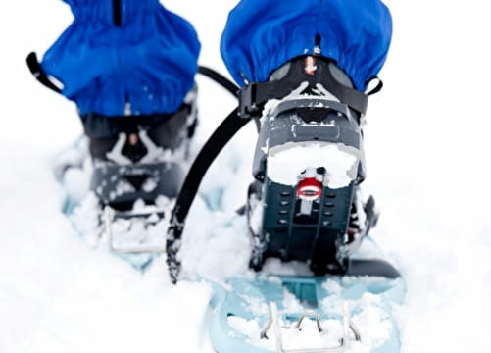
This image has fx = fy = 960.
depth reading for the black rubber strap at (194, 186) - 1.05m
